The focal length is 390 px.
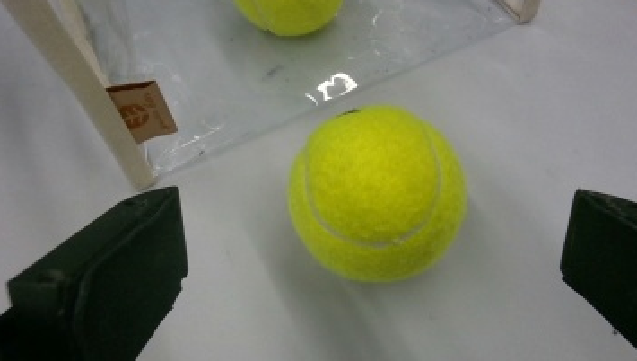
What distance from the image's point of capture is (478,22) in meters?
0.237

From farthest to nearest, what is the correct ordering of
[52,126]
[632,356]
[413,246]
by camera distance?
[52,126] > [632,356] > [413,246]

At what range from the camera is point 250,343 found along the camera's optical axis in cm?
15.8

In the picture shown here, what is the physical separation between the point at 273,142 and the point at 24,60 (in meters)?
0.162

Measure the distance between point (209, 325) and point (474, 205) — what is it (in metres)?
0.129

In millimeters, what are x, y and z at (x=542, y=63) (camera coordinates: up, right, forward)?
(68, 131, 219)

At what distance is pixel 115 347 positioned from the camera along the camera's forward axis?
6.4 centimetres

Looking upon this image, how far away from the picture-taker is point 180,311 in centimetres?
16.5

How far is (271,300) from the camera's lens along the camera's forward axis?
0.544 feet

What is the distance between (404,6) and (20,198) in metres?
0.238

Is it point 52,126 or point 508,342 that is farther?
point 52,126

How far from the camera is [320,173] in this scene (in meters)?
0.128

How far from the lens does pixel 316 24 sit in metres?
0.214

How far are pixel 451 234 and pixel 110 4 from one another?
25.5 cm

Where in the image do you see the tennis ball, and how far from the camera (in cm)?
[375, 193], 11.8 cm

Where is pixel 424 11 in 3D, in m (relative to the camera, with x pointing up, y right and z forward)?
(0.107, 0.067, 0.243)

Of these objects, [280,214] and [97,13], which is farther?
[97,13]

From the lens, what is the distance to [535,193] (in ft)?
0.598
